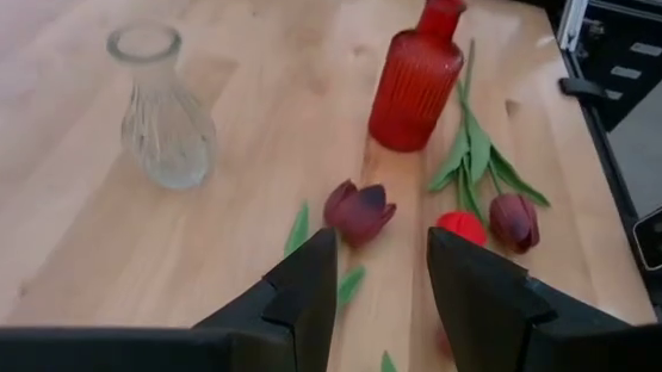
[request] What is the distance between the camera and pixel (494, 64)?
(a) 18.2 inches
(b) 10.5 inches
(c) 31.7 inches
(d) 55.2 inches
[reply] (a) 18.2 inches
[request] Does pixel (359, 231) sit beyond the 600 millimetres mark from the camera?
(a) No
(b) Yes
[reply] (a) No
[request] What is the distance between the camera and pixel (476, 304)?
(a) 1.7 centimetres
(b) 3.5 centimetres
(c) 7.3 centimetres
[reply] (c) 7.3 centimetres
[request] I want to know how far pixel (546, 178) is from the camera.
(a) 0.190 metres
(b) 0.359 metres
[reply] (b) 0.359 metres
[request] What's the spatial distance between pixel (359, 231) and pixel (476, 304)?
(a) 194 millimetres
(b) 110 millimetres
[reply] (a) 194 millimetres
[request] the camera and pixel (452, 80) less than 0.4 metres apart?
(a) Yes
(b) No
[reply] (a) Yes
